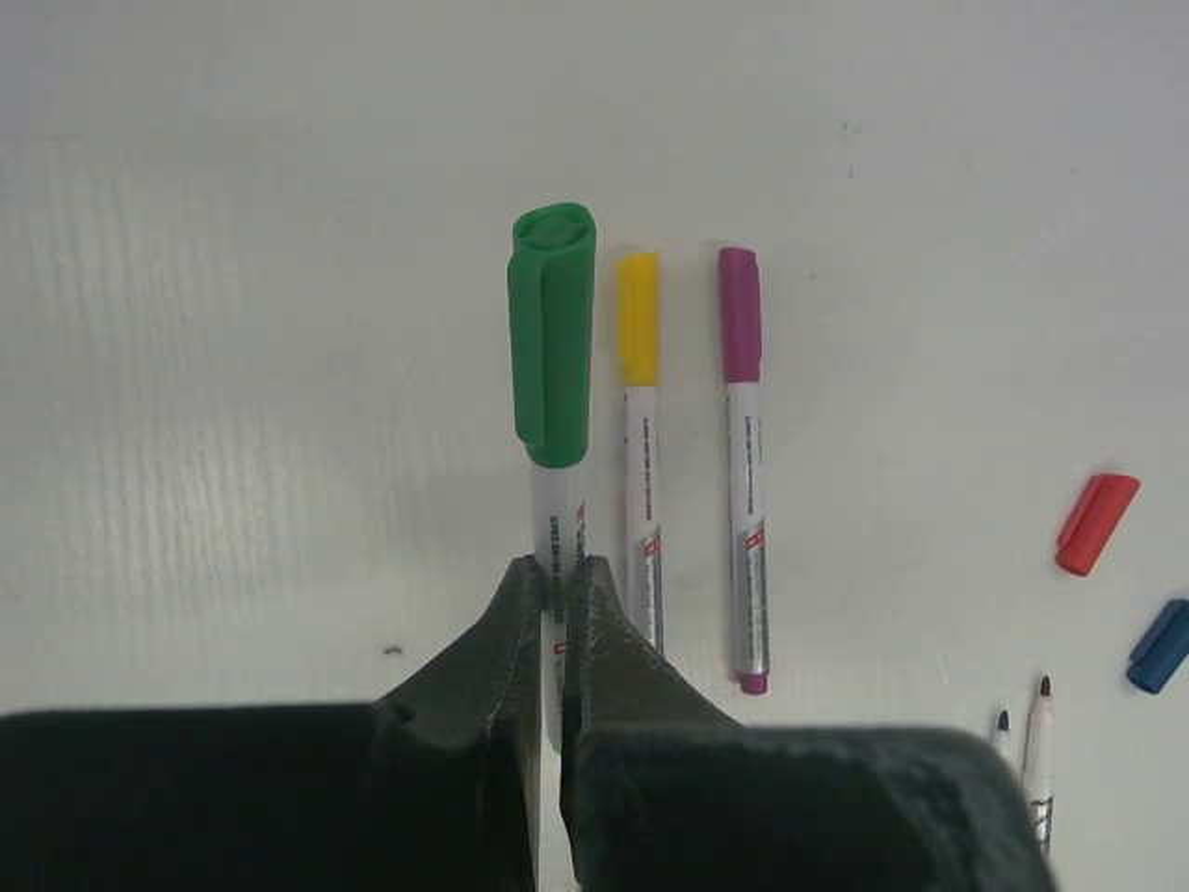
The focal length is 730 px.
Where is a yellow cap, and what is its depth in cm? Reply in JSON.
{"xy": [641, 268], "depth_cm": 21.5}
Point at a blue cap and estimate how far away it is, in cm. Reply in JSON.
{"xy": [1145, 673], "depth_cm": 27.4}
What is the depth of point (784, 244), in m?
0.236
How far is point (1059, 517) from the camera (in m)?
0.269
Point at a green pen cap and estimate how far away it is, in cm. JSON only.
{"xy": [550, 268], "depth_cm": 11.0}
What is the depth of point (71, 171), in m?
0.185
